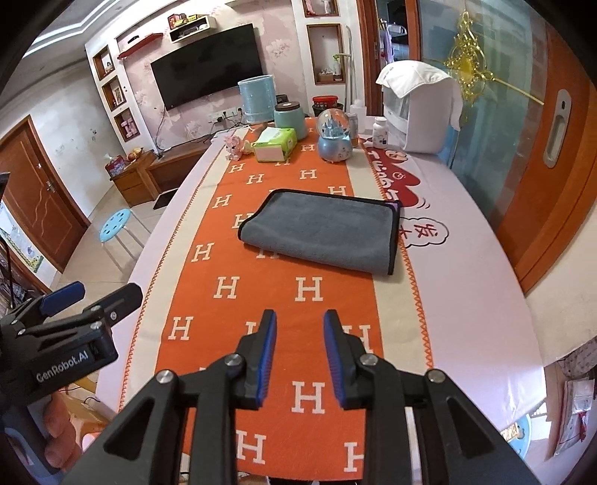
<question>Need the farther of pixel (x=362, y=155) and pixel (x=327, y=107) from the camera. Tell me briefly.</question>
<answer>Pixel (x=327, y=107) is the more distant one.</answer>
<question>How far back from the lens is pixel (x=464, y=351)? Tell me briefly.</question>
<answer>26.1 centimeters, roughly.</answer>
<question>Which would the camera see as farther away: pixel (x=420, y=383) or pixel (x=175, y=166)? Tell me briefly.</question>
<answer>Pixel (x=175, y=166) sits farther back.</answer>
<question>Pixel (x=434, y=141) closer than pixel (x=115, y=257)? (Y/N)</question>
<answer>Y.</answer>
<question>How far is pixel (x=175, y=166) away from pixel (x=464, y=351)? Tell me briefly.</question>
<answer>Best guess: 255.5 centimeters.</answer>
